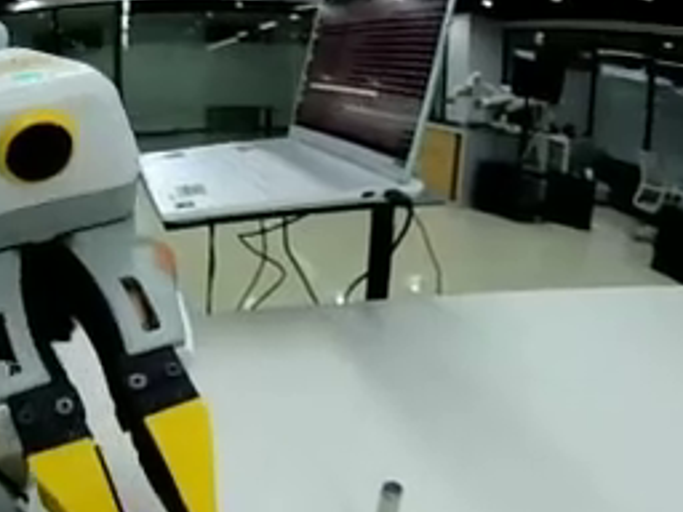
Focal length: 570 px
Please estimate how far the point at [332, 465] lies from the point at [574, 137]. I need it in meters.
5.53 meters.
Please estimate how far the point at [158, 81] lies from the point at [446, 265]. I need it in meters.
3.68 meters.
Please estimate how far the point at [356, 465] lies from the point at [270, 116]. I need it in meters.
5.75 meters.
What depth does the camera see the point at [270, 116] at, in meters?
5.84 meters.
